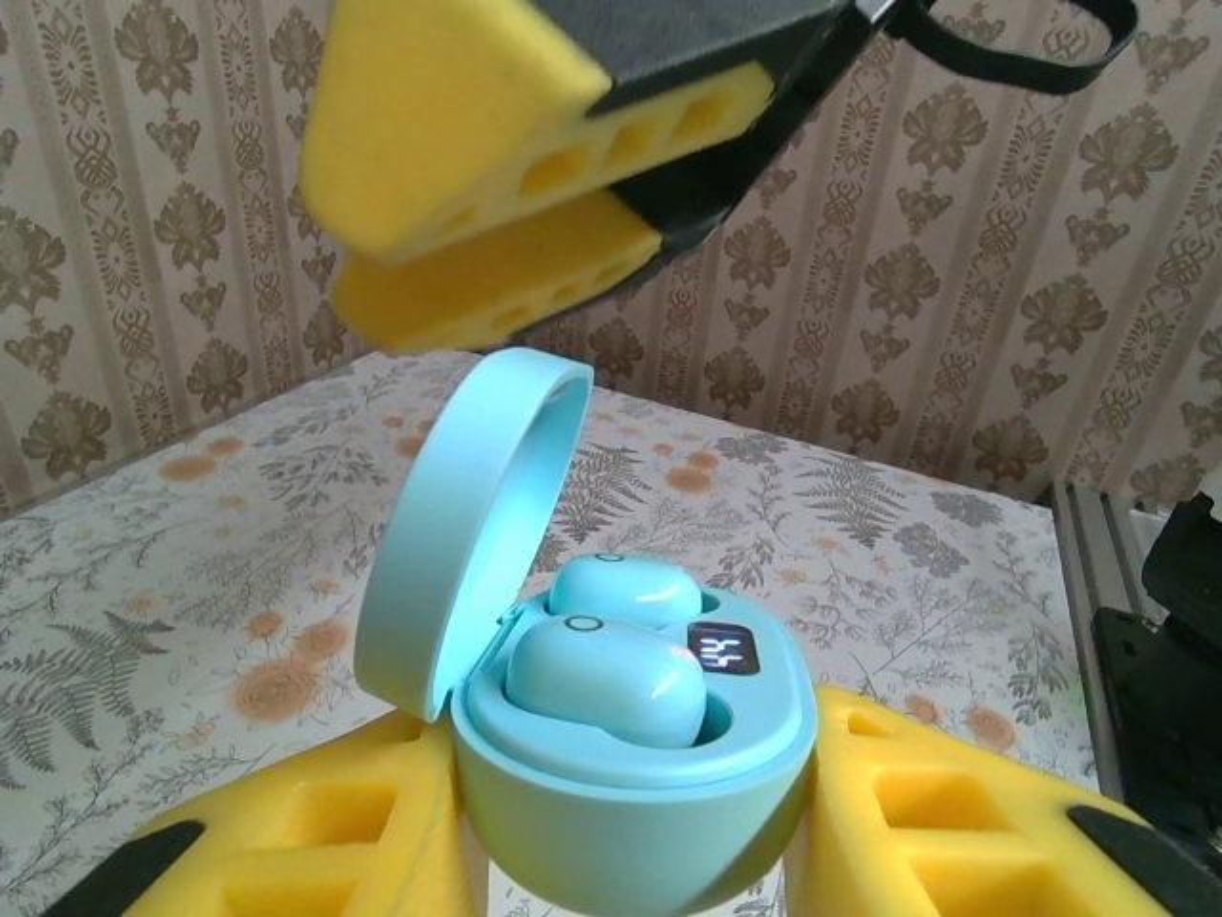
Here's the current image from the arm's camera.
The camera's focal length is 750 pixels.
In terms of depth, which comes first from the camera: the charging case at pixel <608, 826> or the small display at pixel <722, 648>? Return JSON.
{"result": "charging case"}

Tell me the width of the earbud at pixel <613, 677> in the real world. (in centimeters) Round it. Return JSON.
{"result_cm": 1}

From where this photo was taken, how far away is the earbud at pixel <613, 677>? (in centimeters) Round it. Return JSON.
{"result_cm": 7}

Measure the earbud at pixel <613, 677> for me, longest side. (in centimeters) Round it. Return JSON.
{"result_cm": 2}

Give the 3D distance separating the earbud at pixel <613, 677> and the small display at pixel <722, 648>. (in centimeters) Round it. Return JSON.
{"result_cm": 2}

